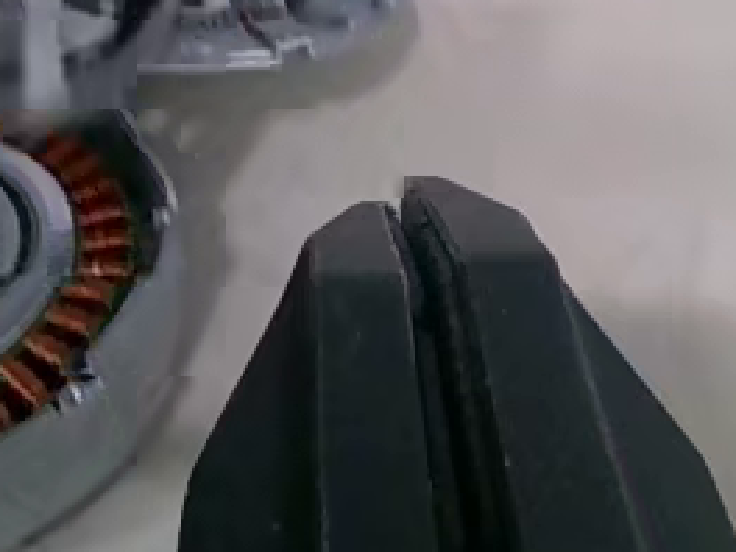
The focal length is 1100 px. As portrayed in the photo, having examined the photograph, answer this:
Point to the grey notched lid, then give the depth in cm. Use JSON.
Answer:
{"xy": [291, 1], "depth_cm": 18.8}

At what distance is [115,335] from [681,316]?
0.293ft

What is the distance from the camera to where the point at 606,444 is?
6.5 centimetres

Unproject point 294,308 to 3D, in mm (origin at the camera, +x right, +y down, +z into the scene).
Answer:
(-5, 2, 76)

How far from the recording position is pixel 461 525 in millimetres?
64

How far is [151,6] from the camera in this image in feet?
0.539

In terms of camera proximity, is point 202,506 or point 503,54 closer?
point 202,506

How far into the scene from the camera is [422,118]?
0.653ft

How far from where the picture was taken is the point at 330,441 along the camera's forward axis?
0.209 feet

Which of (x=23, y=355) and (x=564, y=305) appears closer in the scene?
(x=564, y=305)

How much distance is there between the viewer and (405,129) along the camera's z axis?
0.647ft

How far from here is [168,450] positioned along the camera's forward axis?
0.509 feet

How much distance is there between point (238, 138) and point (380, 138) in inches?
0.99

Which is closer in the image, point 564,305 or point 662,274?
point 564,305

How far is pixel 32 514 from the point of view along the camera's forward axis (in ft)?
0.462

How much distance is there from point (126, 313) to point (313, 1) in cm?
7.5

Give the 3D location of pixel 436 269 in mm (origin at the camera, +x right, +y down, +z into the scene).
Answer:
(5, -1, 78)
